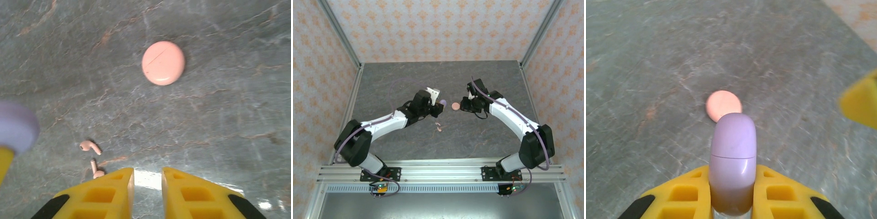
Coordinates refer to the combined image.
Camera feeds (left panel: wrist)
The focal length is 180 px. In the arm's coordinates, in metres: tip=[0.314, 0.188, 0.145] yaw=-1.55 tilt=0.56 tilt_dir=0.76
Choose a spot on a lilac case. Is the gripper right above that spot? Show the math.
Lilac case: at (16, 125)
Spot straight below the gripper: (190, 132)
Error right in the image: about -0.092 m
Error up in the image: about 0.022 m
Image right, in the arm's axes = (cos(yaw), sin(yaw)) = (cos(-1.55), sin(-1.55)) = (0.021, -1.000)
Image up, in the arm's axes = (-sin(yaw), cos(yaw)) = (1.000, 0.021)
Move = error right * image right + error up * image up = -0.092 * (0.021, -1.000) + 0.022 * (1.000, 0.021) = (0.020, 0.092) m
Goal = tip + move = (0.314, 0.188) + (0.020, 0.092) = (0.334, 0.280) m
Distance to move = sqrt(0.020^2 + 0.092^2) = 0.094 m
Lined up (within 0.02 m)? 0.094 >= 0.02, so no
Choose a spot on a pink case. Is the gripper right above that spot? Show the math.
Pink case: at (163, 63)
Spot straight below the gripper: (190, 132)
Error right in the image: about -0.025 m
Error up in the image: about 0.080 m
Image right, in the arm's axes = (cos(yaw), sin(yaw)) = (cos(-1.55), sin(-1.55)) = (0.021, -1.000)
Image up, in the arm's axes = (-sin(yaw), cos(yaw)) = (1.000, 0.021)
Move = error right * image right + error up * image up = -0.025 * (0.021, -1.000) + 0.080 * (1.000, 0.021) = (0.079, 0.027) m
Goal = tip + move = (0.314, 0.188) + (0.079, 0.027) = (0.393, 0.215) m
Distance to move = sqrt(0.079^2 + 0.027^2) = 0.083 m
Lined up (within 0.02 m)? 0.083 >= 0.02, so no
